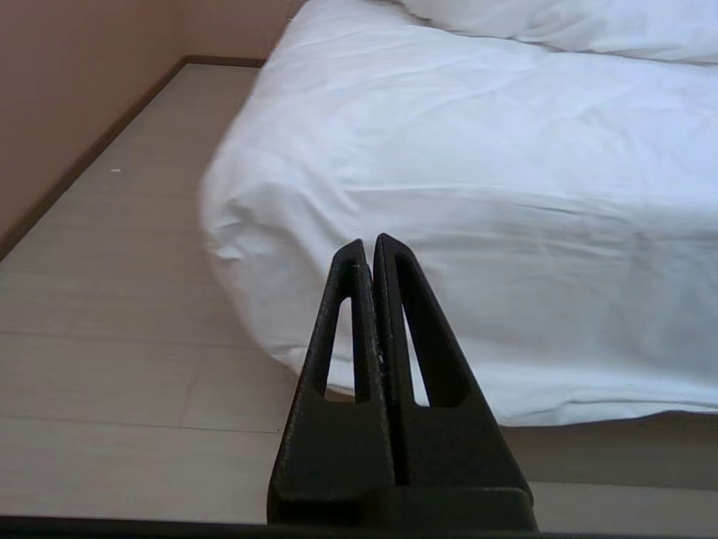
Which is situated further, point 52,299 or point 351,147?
point 52,299

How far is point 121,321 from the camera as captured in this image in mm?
1017

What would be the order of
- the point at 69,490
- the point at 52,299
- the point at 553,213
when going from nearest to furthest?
the point at 553,213 < the point at 69,490 < the point at 52,299

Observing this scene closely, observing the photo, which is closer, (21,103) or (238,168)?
(238,168)

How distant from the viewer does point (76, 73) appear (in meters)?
1.452

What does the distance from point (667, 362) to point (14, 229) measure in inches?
54.38

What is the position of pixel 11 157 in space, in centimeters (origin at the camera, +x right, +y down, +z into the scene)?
(-87.0, -28.0, 116.7)

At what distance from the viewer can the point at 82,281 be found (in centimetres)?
110.3

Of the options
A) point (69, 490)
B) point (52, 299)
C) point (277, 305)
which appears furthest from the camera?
point (52, 299)

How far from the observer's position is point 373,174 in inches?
18.70

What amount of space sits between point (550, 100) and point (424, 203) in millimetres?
239

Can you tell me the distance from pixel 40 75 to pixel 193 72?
1.090 m

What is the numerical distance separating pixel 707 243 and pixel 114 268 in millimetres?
1139

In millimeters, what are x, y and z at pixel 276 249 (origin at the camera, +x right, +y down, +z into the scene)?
(-86, -20, 495)

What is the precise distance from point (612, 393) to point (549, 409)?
7.8 centimetres

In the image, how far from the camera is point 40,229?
124.4 cm

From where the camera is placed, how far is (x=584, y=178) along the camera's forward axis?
1.558 ft

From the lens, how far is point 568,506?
795 millimetres

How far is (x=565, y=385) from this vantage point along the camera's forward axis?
56.4cm

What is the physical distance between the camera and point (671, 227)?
47.3 cm

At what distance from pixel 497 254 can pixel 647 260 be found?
14.3 cm

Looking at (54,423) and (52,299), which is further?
(52,299)

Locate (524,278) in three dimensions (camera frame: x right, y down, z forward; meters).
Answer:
(0.163, 0.010, 0.501)
